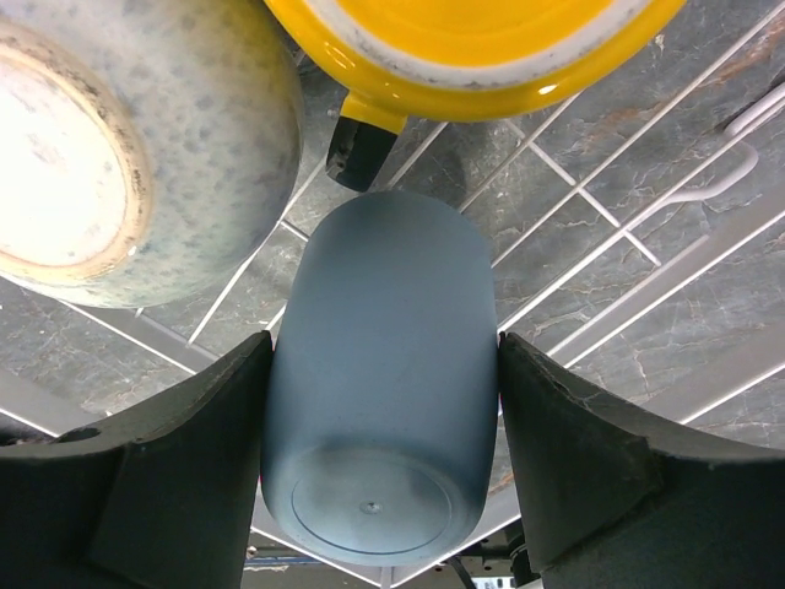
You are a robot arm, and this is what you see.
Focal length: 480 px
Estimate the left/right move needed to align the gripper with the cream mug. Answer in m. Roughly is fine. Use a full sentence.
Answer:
Compared with the fingertips, the cream mug sits off to the side by 0.05 metres to the left.
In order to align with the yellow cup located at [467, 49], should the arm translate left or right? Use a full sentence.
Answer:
From the hand's current position, the yellow cup located at [467, 49] is to the right.
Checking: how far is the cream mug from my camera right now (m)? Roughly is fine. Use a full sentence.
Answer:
The cream mug is at a depth of 0.09 metres.
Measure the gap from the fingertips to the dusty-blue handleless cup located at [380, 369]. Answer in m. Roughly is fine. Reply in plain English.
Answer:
Straight-line range from the fingertips to the dusty-blue handleless cup located at [380, 369]: 0.04 metres.
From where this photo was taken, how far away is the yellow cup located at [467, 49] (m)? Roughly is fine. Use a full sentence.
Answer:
The distance between the lens and the yellow cup located at [467, 49] is 0.08 metres.
